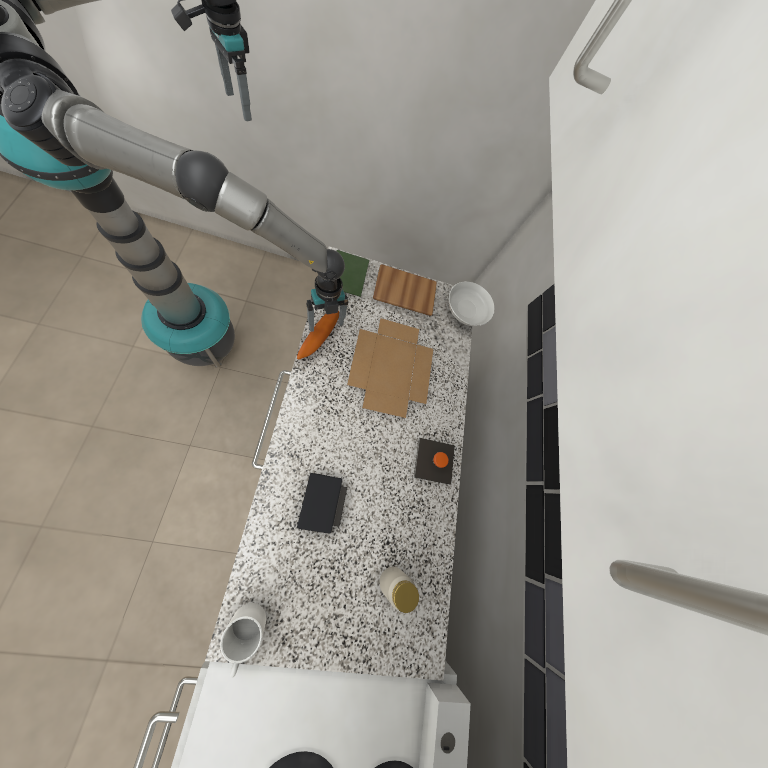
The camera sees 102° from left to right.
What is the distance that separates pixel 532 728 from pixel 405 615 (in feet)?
1.282

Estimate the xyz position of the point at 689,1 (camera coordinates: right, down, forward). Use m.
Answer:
(0.350, -0.438, 0.352)

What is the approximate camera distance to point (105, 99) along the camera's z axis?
52.06 inches

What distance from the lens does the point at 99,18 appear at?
107.5cm

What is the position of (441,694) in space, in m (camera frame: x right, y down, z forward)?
(0.137, 0.740, 0.733)

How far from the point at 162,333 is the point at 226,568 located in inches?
44.58

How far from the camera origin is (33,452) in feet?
4.702

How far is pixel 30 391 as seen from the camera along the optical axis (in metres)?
1.501

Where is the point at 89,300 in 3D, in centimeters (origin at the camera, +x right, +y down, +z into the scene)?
(-161.6, -45.8, 169.0)

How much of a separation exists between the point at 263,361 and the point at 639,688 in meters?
1.855

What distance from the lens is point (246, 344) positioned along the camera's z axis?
1821 mm

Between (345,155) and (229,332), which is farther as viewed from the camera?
(229,332)

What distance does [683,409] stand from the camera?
0.259 metres

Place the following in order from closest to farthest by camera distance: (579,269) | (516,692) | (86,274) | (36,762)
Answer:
(579,269) → (516,692) → (36,762) → (86,274)

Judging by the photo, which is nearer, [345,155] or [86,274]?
[345,155]

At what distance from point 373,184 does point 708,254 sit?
150.9cm

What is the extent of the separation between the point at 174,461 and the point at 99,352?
715 mm

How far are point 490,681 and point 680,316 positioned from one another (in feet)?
4.142

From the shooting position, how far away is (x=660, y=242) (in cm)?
31.6

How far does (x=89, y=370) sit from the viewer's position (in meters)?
1.588

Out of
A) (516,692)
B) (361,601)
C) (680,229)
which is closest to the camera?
(680,229)

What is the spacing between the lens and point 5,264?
64.74 inches

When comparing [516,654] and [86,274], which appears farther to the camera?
[86,274]
